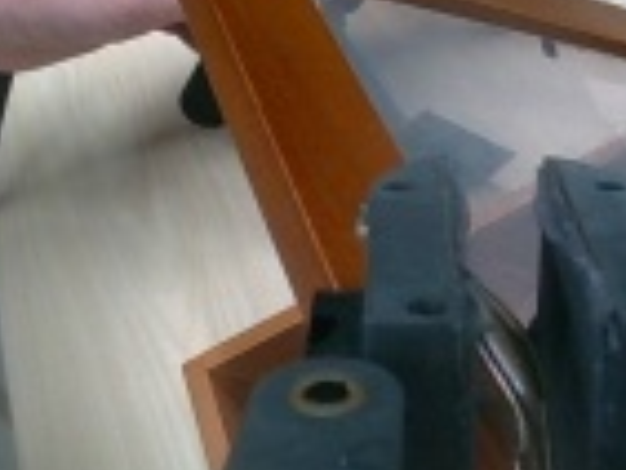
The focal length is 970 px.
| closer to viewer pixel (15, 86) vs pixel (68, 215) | pixel (68, 215) |
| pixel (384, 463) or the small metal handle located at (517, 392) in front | pixel (384, 463) |
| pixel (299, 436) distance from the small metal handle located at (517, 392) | 4 cm |
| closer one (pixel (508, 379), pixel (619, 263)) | pixel (619, 263) |
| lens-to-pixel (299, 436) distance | 7 cm |
